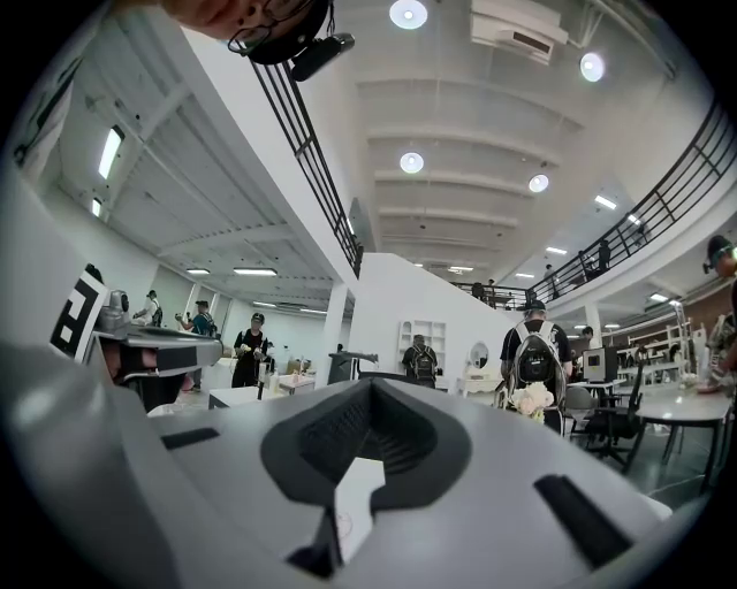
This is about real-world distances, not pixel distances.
Question: Tell me the distance between pixel (245, 287) and pixel (232, 324).
Answer: About 2.12 meters.

Question: depth from camera for pixel (253, 293)
Answer: About 6.44 meters.

Question: Judge whether pixel (348, 280) lies more than 2.3 meters away from the camera.
Answer: Yes.

Question: how far between pixel (367, 159) and pixel (348, 280)
Answer: About 3.93 meters.

Question: Less than 9 meters from the camera: is that where pixel (232, 324) is?
Answer: Yes.

Question: Pixel (464, 391) is how far from the camera?
Answer: About 3.11 meters.

Question: what depth is pixel (245, 287) at
Answer: About 5.59 meters.

